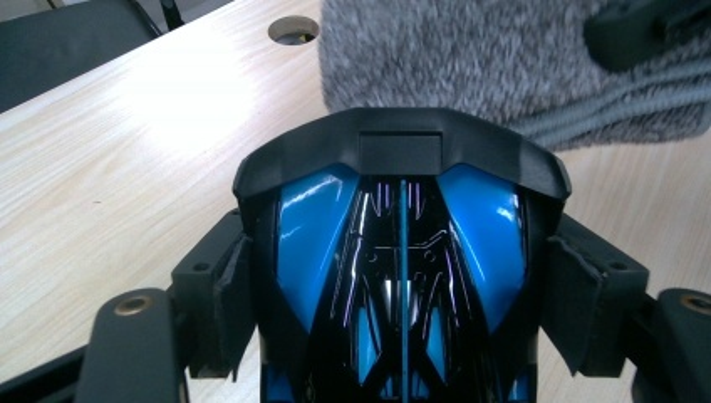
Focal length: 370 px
<question>Say the depth of point [577, 235]. In inches, please. Format: JSON</question>
<answer>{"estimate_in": 2.8}</answer>
<question>Which one's nearer, point [581, 259] or point [614, 185]? Format: JSON</question>
<answer>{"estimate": "point [581, 259]"}</answer>
<question>Distance of point [42, 296] from the lens in inches? Format: JSON</question>
<answer>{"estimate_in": 8.0}</answer>
<question>Which one is farther, camera-wise: point [683, 182] or point [535, 306]? Format: JSON</question>
<answer>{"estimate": "point [683, 182]"}</answer>
<question>distance camera point [480, 202]
In inches, please. Format: JSON</question>
<answer>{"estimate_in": 2.8}</answer>
<question>How far does point [614, 185] sit from point [42, 296] in inches? Format: JSON</question>
<answer>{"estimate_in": 14.6}</answer>
